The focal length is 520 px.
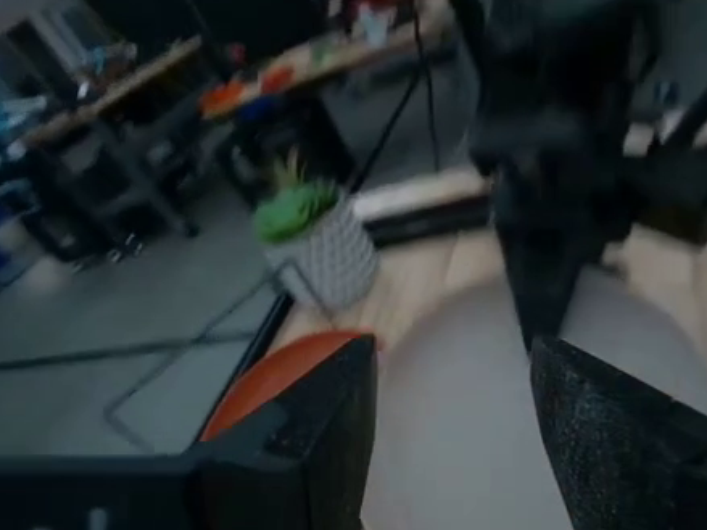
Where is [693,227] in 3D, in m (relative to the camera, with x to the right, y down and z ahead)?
(0.190, -0.021, 0.270)

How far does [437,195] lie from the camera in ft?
2.67

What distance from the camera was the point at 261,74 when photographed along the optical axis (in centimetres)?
311.9

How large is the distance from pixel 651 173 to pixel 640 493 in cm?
27.0

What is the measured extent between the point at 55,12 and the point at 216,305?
3.24 meters

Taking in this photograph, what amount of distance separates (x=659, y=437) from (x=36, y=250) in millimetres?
5594

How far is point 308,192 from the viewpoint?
2.232 ft

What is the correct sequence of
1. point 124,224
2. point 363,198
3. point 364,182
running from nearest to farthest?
point 363,198 → point 364,182 → point 124,224

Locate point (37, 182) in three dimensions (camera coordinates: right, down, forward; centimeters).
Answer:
(-205.5, -53.9, 367.7)

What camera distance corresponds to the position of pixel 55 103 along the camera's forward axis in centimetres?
363.1

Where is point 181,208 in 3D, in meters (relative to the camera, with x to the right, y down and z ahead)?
(-1.282, -0.425, 4.114)

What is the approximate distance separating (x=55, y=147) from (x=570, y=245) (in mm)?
3940

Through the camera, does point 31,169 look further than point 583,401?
Yes

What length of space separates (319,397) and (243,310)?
257.2 centimetres

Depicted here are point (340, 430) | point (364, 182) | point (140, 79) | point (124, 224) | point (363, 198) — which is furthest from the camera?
point (124, 224)

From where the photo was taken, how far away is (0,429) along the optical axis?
2776mm

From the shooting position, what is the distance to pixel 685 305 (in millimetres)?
458

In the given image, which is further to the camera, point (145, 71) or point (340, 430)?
point (145, 71)

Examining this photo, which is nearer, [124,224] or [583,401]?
[583,401]

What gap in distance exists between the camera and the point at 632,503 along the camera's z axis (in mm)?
64

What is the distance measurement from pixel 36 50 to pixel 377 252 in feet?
14.08

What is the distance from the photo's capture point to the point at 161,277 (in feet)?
11.06

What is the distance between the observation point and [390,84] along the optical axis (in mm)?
4128
